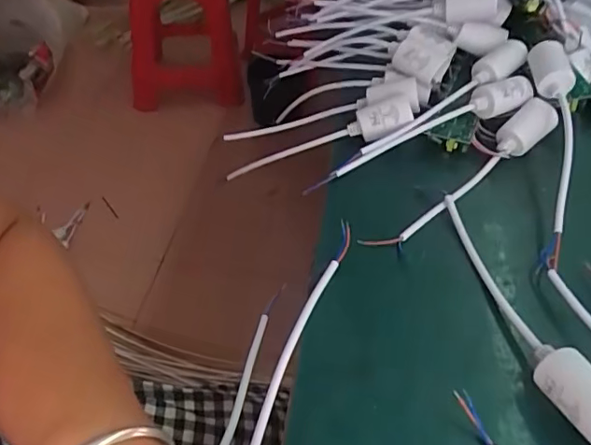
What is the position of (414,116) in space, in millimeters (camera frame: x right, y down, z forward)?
(100, -89, 447)

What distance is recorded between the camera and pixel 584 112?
0.474 meters

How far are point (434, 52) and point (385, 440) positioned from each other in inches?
13.27

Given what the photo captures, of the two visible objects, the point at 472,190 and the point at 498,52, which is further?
the point at 498,52

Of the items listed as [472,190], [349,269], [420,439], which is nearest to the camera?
[420,439]

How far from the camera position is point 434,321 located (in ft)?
1.071

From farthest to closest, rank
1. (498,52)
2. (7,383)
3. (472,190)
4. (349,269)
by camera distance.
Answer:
1. (498,52)
2. (472,190)
3. (349,269)
4. (7,383)

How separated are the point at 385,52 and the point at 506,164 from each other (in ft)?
0.603

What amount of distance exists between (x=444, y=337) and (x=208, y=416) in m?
0.241

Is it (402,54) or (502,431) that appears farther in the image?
(402,54)

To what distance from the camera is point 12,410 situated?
223 mm

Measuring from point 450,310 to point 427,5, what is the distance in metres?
0.345

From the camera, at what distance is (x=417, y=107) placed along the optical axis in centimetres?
46.1

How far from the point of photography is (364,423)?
0.282 m

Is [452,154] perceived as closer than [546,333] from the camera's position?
No

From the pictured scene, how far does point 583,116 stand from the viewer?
474 mm

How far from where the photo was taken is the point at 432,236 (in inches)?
14.99

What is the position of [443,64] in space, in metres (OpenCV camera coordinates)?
(0.128, -0.137, 0.463)

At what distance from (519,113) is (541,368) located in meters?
0.234

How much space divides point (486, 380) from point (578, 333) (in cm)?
7.4

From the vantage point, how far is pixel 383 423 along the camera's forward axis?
0.282 m

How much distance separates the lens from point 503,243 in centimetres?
37.6

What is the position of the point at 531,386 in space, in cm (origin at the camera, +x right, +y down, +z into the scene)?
(13.2, 9.2, 30.2)
